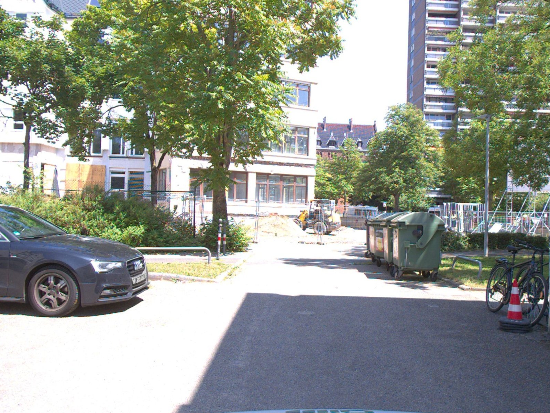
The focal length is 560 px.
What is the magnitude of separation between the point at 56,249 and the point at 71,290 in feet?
1.81

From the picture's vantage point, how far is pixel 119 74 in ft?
57.5

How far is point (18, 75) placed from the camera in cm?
1744

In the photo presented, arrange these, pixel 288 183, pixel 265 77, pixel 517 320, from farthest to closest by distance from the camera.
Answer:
pixel 288 183 > pixel 265 77 > pixel 517 320

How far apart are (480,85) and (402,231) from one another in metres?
8.27

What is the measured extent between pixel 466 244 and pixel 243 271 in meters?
13.1

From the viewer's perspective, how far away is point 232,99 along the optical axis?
15671 millimetres

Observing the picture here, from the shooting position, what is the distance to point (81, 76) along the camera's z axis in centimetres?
1844

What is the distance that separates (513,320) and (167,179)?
4062 centimetres

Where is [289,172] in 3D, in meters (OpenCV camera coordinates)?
(1.34, -2.91, 49.32)

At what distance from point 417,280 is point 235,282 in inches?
160

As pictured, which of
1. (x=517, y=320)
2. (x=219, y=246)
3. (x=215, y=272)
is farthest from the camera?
(x=219, y=246)

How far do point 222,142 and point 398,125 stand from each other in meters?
41.5

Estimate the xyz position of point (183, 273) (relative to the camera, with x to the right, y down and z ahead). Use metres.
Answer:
(-1.81, 1.27, 11.09)

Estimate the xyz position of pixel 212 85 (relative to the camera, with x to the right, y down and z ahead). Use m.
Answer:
(-1.79, -3.32, 16.07)

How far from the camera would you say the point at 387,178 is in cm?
5783

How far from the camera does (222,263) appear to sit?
1409cm

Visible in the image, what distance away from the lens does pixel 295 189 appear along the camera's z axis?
49782 mm

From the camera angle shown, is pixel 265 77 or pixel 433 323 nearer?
pixel 433 323

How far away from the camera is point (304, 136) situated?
5015cm

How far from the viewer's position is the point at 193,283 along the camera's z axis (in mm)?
10622

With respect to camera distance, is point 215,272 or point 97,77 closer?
point 215,272

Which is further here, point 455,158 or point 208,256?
point 455,158
